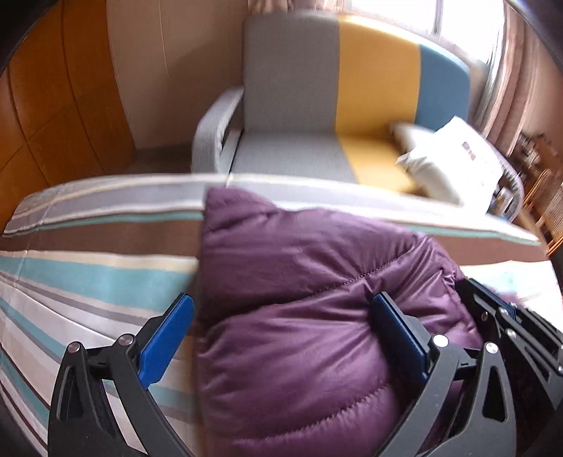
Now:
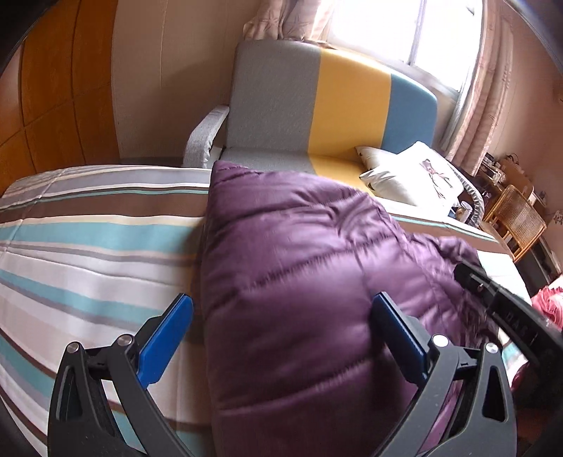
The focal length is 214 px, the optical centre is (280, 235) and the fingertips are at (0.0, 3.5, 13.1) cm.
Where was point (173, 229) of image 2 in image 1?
[168, 277]
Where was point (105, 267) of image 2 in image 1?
[102, 326]
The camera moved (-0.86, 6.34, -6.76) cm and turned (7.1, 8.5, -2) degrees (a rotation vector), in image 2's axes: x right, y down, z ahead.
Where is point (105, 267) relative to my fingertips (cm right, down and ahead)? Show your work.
Match in image 1: (102, 326)
Lens distortion: too large to triangulate
Depth ≈ 16.8 cm
Right of the camera ≈ -18.4 cm
Down from the camera ≈ 3.4 cm
Offset = (right, down, depth) − fingertips = (-18.4, 3.4, 16.8) − (0.0, 3.5, 13.1) = (-18.4, -0.1, 3.7) cm
Is that point where the fingertips would close? no
